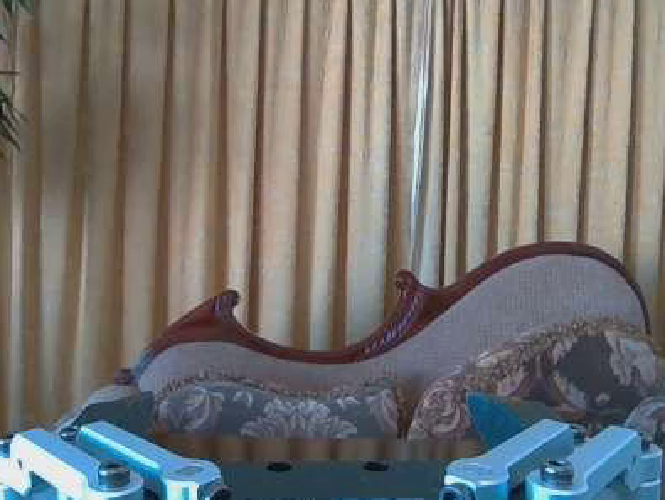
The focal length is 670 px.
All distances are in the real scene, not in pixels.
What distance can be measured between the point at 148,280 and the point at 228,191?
47.1cm

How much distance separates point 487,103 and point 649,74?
2.242 ft

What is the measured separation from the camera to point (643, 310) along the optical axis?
221.7 cm

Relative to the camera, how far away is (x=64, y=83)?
248.5 centimetres

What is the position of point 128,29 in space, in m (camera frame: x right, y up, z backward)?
(-0.790, 0.857, -2.510)

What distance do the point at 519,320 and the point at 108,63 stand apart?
1770mm

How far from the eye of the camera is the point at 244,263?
2.59 metres

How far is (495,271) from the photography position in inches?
84.59

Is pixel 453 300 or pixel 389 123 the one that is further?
pixel 389 123

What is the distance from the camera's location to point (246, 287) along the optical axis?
2.59m

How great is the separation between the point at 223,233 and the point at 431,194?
0.84 meters

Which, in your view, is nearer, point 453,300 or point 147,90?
point 453,300

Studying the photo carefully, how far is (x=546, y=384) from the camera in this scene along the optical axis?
1885 millimetres

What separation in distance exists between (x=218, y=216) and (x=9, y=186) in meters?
0.82

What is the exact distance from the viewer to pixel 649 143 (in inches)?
110.26

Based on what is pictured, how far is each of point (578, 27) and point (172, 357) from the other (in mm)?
2070

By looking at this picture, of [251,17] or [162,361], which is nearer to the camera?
[162,361]

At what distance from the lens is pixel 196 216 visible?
2.57 m

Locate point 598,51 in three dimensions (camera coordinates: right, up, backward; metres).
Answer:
(1.077, 0.809, -2.778)

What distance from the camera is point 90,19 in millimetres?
2490

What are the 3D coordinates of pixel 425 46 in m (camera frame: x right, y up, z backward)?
(0.361, 0.804, -2.648)
